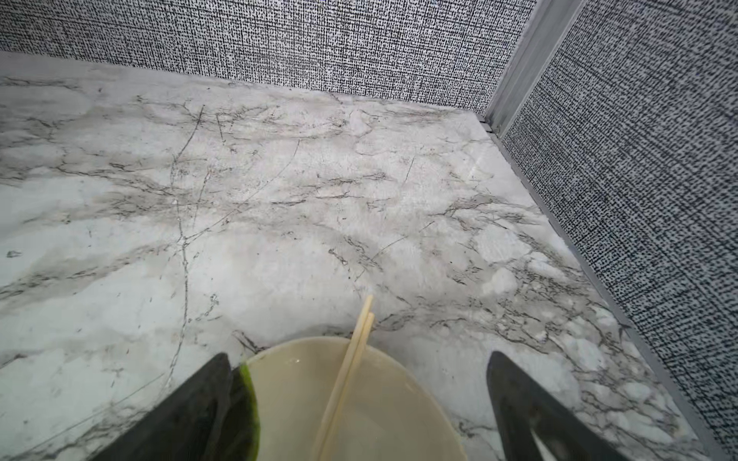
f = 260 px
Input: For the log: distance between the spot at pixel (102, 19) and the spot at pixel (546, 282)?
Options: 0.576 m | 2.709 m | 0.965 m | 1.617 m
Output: 0.576 m
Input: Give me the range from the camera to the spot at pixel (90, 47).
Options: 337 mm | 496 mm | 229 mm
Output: 337 mm
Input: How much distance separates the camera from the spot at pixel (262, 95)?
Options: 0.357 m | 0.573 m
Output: 0.357 m
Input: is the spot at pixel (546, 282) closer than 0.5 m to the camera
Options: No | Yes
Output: Yes
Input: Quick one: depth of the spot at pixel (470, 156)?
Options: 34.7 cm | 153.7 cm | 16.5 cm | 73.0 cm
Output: 34.7 cm
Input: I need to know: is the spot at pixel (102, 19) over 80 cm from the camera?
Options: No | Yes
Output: No
